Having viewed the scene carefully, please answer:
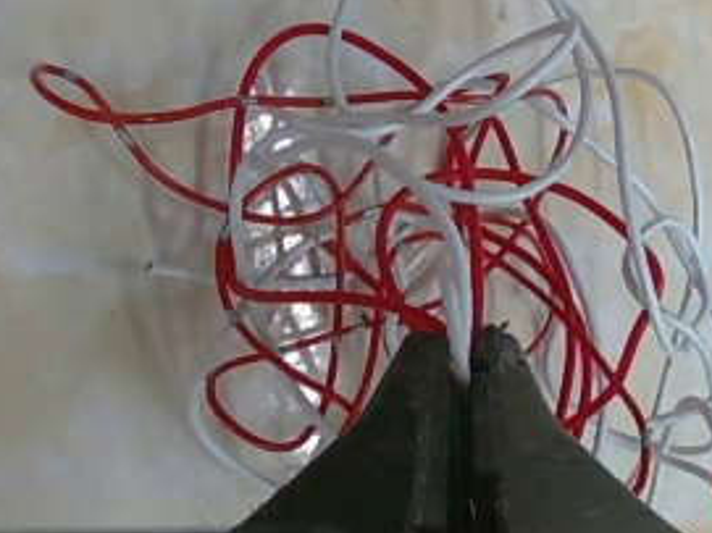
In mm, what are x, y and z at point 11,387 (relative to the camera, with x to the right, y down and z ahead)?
(-54, 19, 170)

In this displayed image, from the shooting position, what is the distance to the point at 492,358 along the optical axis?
0.428 ft

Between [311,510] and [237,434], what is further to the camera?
[237,434]

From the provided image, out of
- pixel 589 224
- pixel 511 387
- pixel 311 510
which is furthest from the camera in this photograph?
pixel 589 224

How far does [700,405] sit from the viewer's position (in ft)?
0.772

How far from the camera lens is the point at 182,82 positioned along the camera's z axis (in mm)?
177

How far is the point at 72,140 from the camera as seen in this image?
0.557 ft

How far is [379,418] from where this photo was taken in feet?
0.359

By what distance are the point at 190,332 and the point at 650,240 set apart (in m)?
0.107

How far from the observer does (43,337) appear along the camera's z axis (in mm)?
171

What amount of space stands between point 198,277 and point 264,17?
0.154ft

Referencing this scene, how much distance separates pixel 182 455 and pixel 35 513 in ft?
0.082

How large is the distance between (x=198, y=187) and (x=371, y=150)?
1.20 inches

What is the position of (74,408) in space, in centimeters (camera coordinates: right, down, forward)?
(-4.6, 2.3, 17.4)

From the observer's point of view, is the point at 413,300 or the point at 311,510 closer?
the point at 311,510

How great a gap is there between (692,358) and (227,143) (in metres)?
0.123

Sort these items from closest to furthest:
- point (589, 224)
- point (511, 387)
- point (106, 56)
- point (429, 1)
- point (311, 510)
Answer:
point (311, 510), point (511, 387), point (106, 56), point (429, 1), point (589, 224)

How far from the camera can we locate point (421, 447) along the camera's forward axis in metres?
0.099

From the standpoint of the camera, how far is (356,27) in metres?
0.190

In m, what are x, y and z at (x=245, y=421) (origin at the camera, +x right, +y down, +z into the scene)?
(-0.019, 0.028, 0.188)

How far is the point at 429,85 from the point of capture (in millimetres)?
198
